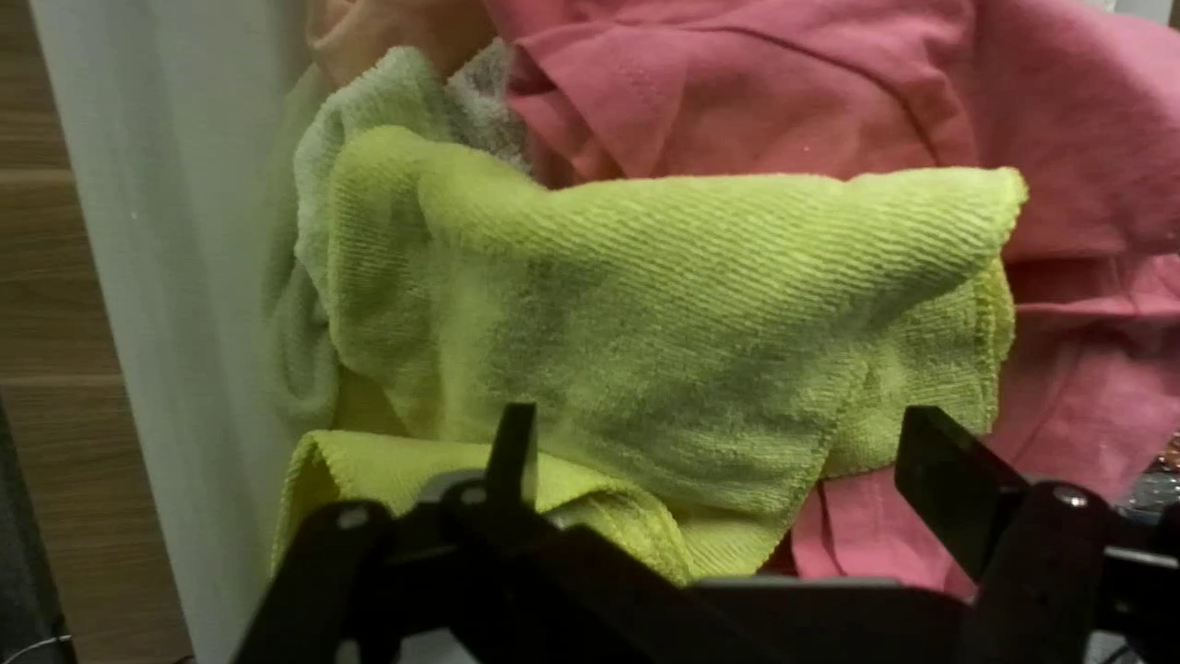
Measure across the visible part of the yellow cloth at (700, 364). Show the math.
Real size ≈ 18.7 cm
Opposite edges: (332, 339), (996, 385)
Size in the image = √((996 − 332)² + (385 − 339)²) = 666 px
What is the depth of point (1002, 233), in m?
0.136
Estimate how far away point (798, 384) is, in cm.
16.1
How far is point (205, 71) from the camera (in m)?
0.197
